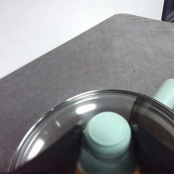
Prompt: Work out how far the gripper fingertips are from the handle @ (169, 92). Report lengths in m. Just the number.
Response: 0.131

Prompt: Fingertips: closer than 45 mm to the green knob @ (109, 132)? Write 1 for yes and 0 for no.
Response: 1

